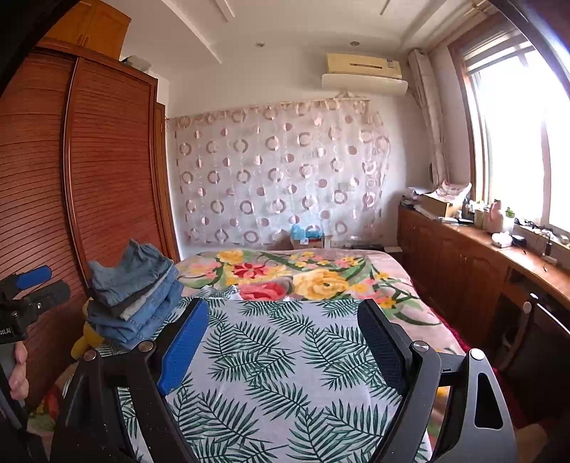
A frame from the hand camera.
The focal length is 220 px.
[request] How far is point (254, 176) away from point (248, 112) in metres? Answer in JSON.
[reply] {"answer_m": 0.71}
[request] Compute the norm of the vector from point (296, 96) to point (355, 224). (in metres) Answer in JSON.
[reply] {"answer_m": 1.49}
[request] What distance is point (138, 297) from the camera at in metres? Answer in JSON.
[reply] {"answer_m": 0.44}
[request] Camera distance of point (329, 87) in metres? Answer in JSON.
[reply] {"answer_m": 1.82}
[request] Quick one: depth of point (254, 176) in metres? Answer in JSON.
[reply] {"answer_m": 2.25}
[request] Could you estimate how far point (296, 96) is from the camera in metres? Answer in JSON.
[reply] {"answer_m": 1.93}
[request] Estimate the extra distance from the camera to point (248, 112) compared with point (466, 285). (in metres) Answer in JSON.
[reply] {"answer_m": 0.86}
